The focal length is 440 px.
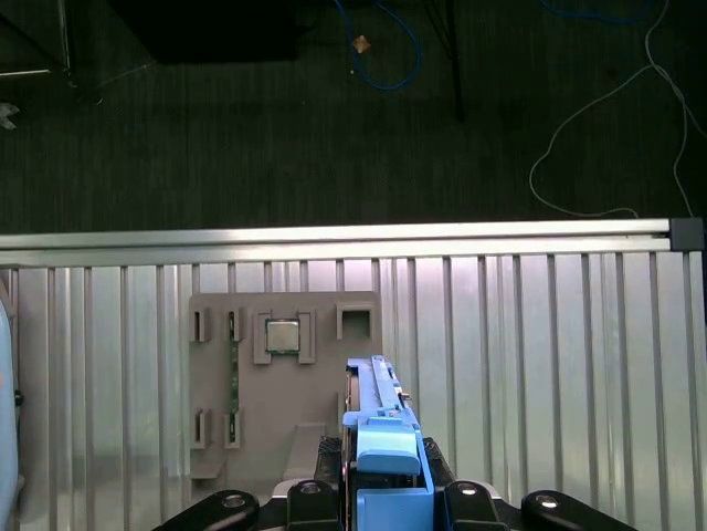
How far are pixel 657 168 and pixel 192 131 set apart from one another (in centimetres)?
143.6

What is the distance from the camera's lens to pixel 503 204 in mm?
1324

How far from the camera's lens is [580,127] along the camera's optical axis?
1.342 metres

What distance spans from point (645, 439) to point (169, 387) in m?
0.534

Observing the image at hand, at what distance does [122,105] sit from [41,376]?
108.8 centimetres

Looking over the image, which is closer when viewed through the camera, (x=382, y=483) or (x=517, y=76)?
(x=382, y=483)

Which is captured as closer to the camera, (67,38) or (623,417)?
(623,417)

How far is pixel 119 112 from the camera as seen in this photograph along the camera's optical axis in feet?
4.259

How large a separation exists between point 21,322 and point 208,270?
21.1 centimetres

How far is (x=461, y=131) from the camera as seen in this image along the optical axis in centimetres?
132.7

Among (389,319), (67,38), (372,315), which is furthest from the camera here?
(67,38)

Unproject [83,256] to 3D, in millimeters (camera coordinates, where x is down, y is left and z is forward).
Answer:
(-16, 298, 477)

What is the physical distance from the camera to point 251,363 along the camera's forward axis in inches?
18.32

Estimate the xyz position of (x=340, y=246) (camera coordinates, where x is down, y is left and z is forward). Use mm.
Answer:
(-27, 14, 485)

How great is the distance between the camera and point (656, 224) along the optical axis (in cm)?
49.3

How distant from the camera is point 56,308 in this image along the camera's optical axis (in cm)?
47.4

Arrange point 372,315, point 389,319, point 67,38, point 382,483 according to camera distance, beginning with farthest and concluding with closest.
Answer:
point 67,38 > point 389,319 > point 372,315 > point 382,483

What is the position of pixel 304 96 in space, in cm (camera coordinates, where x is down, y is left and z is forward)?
(-52.4, 14.9, 131.5)

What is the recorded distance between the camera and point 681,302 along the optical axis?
49.3 cm

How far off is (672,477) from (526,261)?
0.292 m

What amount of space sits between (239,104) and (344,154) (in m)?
0.350

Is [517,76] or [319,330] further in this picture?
[517,76]

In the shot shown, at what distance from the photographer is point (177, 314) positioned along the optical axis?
47.7 cm
